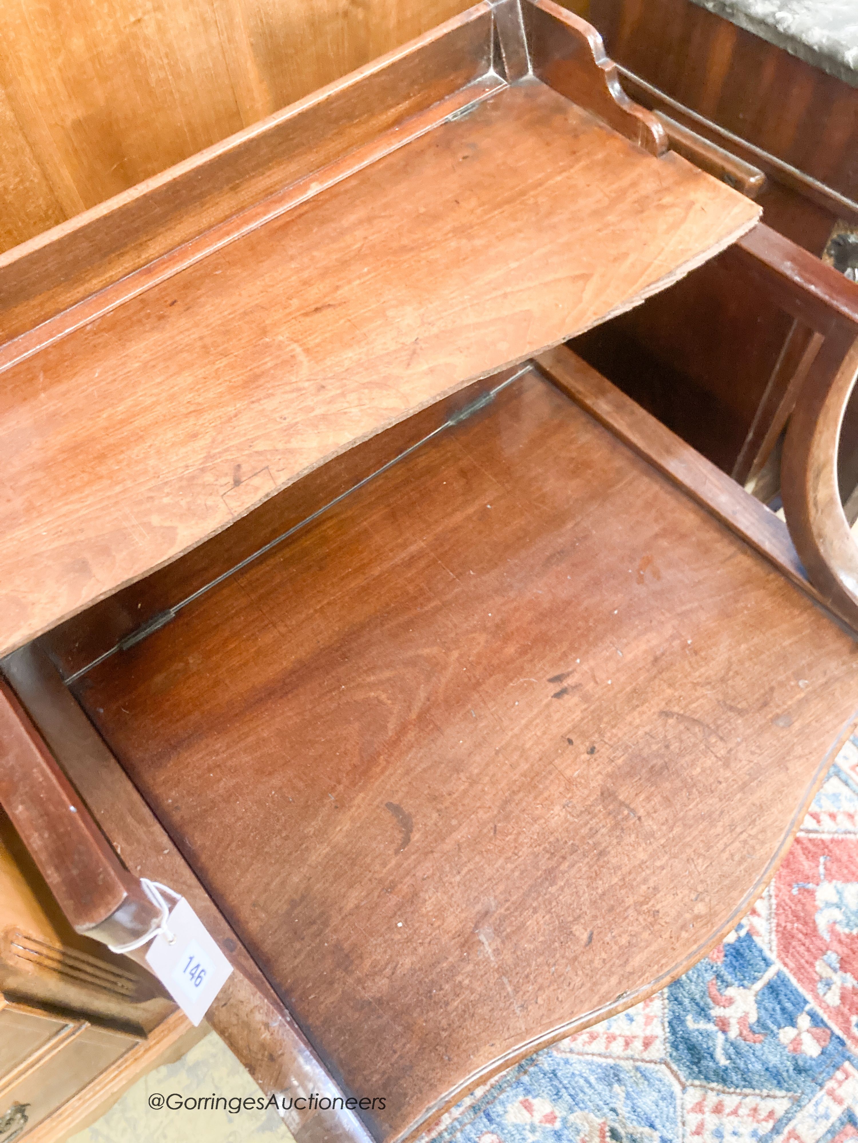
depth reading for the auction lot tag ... 459 mm.
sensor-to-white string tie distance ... 438 mm.
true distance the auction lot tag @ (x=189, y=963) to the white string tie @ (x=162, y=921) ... 33 mm.
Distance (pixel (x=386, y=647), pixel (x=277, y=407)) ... 180 mm.
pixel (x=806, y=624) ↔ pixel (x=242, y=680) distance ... 315 mm.
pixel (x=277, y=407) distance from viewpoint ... 485 mm.
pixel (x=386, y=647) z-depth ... 615 mm.
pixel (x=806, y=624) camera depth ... 600 mm.
